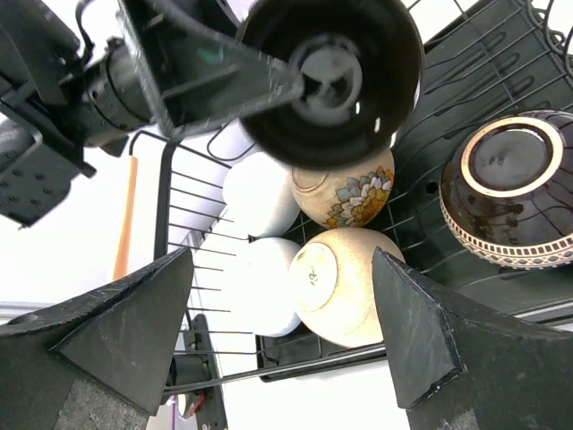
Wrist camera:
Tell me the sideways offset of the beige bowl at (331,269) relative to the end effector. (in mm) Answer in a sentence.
The side offset from the fingertips to the beige bowl at (331,269) works out to 37 millimetres to the right.
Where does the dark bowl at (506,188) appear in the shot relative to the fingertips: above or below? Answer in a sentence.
In the shot, the dark bowl at (506,188) is above the fingertips.
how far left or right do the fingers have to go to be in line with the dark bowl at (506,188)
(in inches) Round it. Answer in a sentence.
The left/right displacement of the dark bowl at (506,188) relative to the tool tip is 5 inches to the right.
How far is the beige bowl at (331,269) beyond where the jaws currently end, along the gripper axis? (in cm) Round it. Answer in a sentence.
Depth-wise, along the approach, the beige bowl at (331,269) lies in front of the fingers by 7 centimetres.
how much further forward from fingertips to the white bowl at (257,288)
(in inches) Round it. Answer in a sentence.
Looking down the gripper's axis, the fingertips are behind the white bowl at (257,288) by 4 inches.
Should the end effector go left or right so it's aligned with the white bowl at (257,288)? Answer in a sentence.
Measured against the claw, the white bowl at (257,288) lies left.
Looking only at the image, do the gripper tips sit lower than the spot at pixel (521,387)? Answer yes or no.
No.
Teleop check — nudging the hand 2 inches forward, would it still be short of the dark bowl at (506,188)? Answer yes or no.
yes
